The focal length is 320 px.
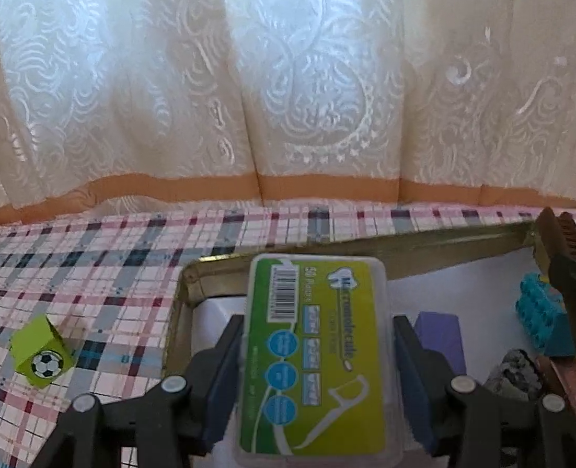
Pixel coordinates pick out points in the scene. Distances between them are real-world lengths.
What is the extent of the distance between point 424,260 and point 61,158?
1.301 feet

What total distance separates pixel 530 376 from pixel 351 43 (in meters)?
0.271

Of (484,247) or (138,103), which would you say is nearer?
(484,247)

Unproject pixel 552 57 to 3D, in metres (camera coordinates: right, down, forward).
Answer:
(0.256, -0.181, 0.198)

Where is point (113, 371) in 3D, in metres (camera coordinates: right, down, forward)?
(-0.122, 0.092, 0.181)

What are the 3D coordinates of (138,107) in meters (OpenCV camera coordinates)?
(-0.154, -0.127, 0.283)

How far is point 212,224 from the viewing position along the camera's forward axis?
1.033ft

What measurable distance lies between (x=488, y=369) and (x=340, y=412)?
141 mm

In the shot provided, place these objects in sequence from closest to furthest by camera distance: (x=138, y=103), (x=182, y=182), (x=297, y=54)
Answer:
(x=297, y=54)
(x=138, y=103)
(x=182, y=182)

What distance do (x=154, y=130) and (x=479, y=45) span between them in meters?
0.325

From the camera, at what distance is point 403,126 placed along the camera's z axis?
28.5 cm

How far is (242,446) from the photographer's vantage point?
0.077m

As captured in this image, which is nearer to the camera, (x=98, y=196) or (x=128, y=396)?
(x=128, y=396)

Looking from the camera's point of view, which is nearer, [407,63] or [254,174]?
[407,63]

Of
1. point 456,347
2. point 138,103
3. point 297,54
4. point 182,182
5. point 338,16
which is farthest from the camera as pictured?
point 182,182

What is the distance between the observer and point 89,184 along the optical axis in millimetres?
342

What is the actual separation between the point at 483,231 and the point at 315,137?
0.569ft

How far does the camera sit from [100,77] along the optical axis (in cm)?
27.4

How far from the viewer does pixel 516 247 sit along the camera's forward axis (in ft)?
0.753

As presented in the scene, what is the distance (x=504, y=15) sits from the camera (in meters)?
0.190

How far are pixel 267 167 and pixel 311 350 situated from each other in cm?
25.0

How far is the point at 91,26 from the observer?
9.46 inches

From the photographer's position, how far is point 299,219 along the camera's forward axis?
12.33 inches
